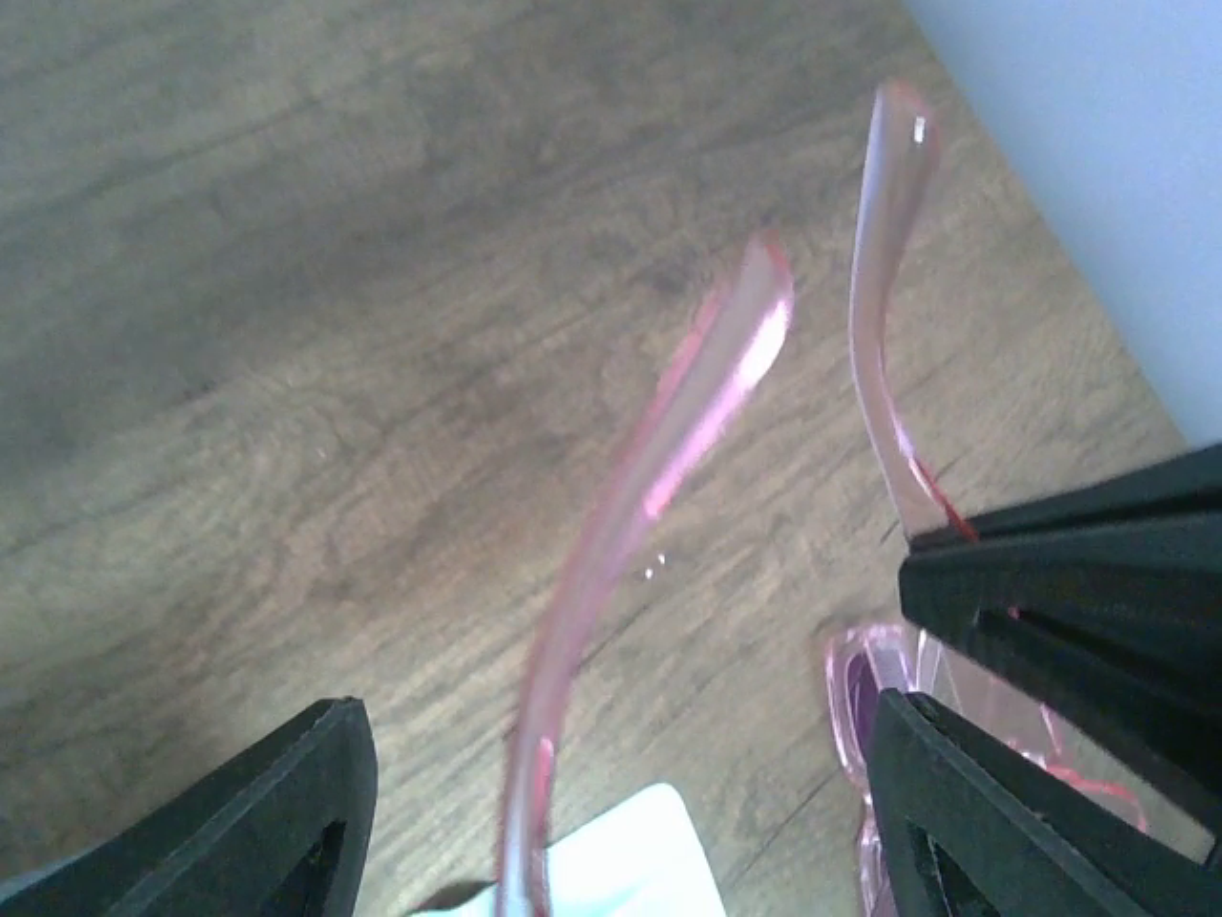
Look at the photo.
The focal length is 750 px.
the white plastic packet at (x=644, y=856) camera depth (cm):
27.3
